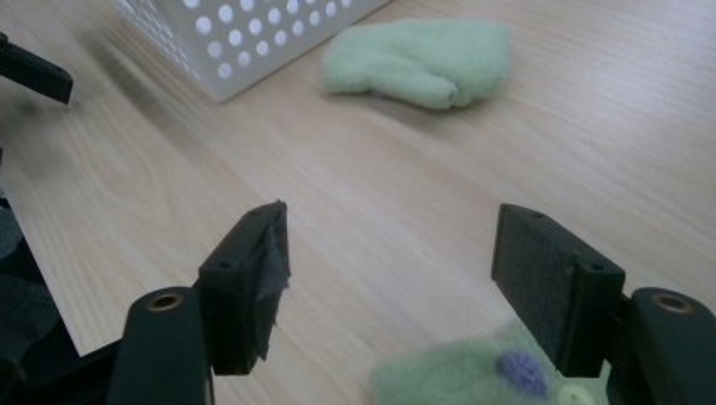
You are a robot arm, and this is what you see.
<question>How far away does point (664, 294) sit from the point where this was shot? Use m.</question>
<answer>0.06 m</answer>
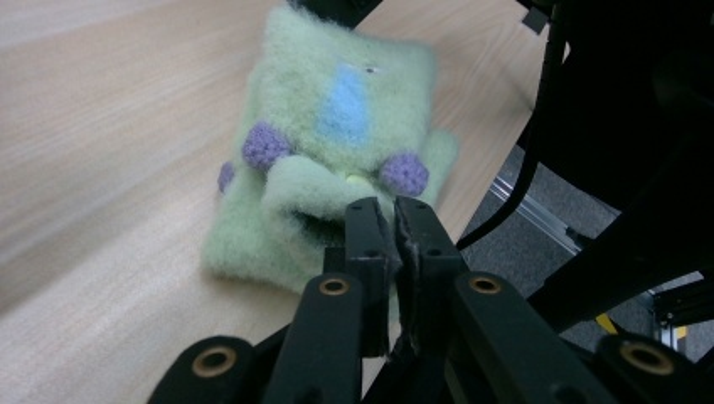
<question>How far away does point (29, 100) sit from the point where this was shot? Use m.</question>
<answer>0.14 m</answer>
